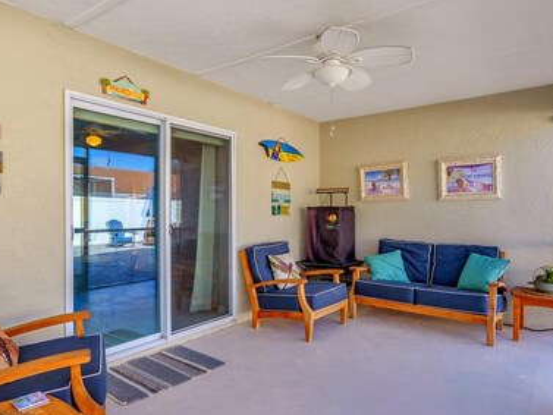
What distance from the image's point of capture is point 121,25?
9.43 feet

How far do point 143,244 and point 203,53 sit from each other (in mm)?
1759

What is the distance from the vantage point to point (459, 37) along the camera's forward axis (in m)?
3.13

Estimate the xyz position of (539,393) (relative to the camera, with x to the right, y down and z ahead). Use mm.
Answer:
(1791, 1282, 2749)

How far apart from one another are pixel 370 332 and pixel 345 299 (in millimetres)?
425

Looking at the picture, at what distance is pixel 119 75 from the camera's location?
324 cm

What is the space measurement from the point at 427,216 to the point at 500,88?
1614 mm

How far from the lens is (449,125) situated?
192 inches

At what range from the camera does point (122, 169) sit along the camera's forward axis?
3.34 meters

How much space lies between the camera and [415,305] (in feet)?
13.6

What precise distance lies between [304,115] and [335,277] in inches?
92.0

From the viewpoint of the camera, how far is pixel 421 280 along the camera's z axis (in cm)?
472

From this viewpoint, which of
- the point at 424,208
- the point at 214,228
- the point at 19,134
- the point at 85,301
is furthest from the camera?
the point at 424,208

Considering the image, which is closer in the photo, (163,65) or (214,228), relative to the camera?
(163,65)

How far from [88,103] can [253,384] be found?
2.51m

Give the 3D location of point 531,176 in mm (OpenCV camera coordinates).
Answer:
(2751, -325, 4405)

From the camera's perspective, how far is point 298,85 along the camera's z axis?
316cm

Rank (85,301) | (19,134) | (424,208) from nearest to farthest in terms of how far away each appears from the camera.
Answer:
1. (19,134)
2. (85,301)
3. (424,208)

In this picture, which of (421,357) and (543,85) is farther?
(543,85)

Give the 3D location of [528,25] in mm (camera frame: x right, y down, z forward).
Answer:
(1816, -1311, 2970)

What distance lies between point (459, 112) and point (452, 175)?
750mm

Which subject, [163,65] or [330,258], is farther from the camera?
[330,258]

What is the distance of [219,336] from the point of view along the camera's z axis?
392 centimetres
